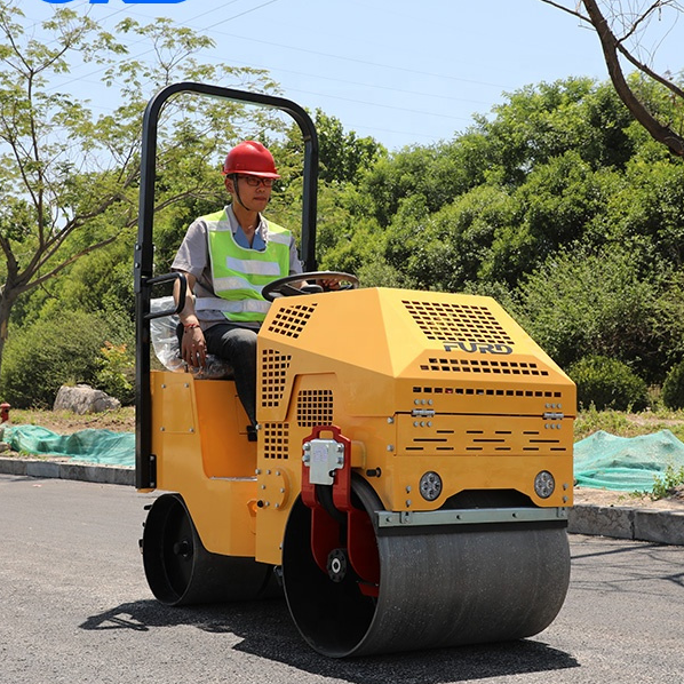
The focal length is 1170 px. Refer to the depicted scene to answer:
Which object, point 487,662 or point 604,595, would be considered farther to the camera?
point 604,595

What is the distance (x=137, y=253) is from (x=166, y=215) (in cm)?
1553

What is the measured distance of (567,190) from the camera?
27.6 meters

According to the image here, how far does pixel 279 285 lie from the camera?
557 cm

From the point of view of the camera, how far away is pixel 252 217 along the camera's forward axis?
5930 mm

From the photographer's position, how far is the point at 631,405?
60.1ft

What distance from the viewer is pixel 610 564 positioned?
293 inches

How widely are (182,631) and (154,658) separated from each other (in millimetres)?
540

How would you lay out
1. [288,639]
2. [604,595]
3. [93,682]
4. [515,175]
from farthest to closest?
[515,175], [604,595], [288,639], [93,682]

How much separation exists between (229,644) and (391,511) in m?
1.10

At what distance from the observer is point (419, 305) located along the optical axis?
4.77 m

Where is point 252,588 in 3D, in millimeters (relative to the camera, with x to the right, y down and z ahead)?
(-449, 1234, 5839)

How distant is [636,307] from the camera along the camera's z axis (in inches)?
871

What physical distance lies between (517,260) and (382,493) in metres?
23.5

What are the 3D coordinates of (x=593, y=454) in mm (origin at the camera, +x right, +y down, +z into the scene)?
(2559, 1148, 11847)

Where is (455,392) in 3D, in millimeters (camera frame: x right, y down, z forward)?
(436, 195, 4462)

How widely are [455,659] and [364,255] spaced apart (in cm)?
2806

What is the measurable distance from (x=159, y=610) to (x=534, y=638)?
186 cm

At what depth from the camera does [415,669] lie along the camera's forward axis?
4.37m

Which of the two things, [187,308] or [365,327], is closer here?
[365,327]

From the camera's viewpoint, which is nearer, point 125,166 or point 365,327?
point 365,327

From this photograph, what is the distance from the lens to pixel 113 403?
86.9ft

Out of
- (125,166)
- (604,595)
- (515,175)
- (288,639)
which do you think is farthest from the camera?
(515,175)
